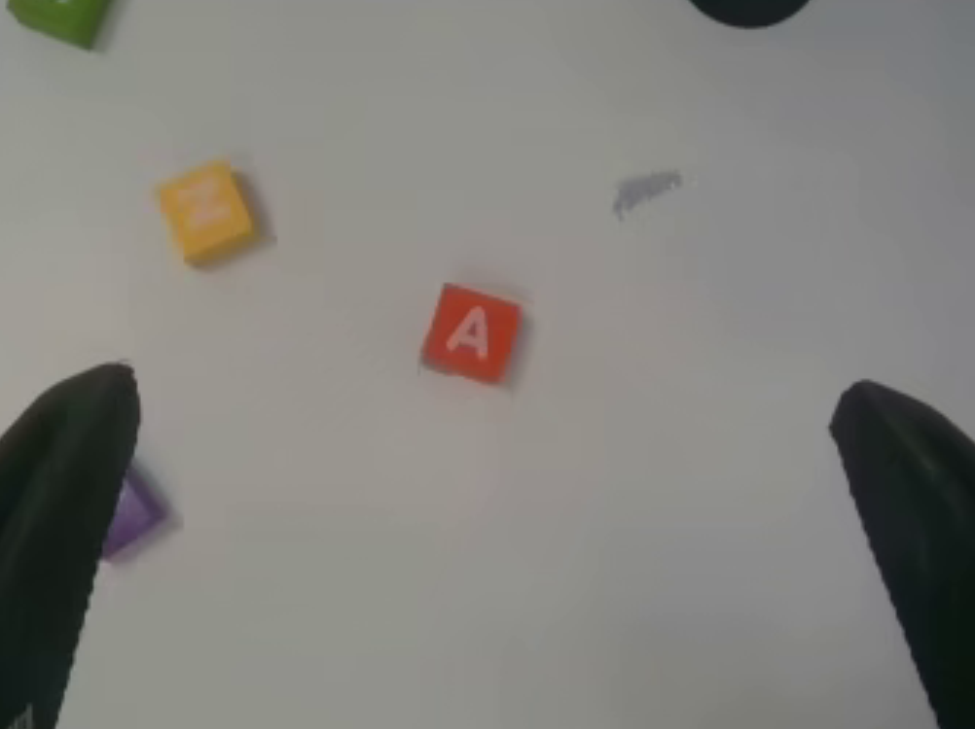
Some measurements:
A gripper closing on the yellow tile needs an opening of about 2.9 cm.
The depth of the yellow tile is 34.7 cm.
